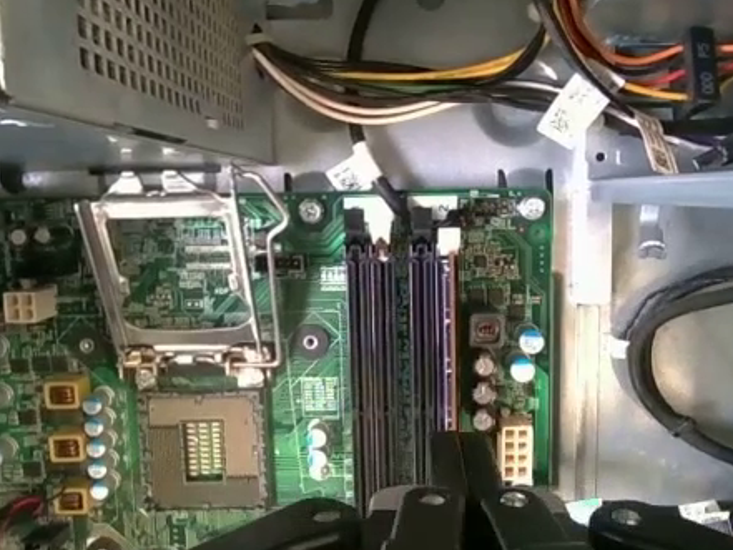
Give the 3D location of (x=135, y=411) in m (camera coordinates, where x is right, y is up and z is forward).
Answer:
(-0.078, -0.046, 0.228)

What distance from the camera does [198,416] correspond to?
0.738 feet

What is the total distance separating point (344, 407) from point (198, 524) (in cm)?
6.7

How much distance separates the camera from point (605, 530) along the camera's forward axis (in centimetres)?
10.4

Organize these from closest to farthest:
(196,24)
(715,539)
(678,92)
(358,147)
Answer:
(715,539) → (196,24) → (678,92) → (358,147)

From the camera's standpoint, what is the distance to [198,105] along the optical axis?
14.5cm

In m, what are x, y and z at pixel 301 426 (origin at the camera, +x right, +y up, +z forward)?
(-0.022, -0.052, 0.226)

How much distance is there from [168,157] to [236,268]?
51 mm

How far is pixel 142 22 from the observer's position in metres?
0.114

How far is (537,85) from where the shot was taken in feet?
0.683

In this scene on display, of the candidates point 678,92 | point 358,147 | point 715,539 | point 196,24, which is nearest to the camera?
point 715,539

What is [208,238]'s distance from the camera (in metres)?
0.220

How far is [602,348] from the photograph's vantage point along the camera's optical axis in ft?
0.762

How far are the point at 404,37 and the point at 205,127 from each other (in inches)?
3.74

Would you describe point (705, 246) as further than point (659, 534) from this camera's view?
Yes

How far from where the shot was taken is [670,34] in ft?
0.628

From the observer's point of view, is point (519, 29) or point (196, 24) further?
point (519, 29)

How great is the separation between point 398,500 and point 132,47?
0.300 ft

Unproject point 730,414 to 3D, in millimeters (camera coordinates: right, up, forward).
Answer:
(136, -52, 235)

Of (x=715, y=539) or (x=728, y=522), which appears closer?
(x=715, y=539)

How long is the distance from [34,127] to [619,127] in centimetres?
17.1

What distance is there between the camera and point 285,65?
0.199m

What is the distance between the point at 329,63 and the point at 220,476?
14.2 centimetres
